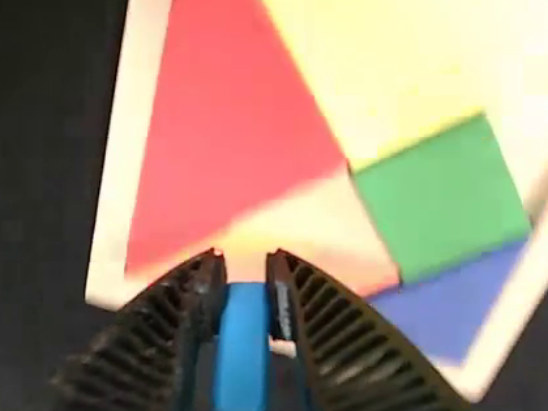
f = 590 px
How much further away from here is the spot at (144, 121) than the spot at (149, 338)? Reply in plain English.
Approximately 4.8 centimetres.
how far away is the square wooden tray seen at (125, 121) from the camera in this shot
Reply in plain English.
It's about 14.8 centimetres away.
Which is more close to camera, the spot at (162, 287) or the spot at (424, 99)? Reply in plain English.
The spot at (162, 287).
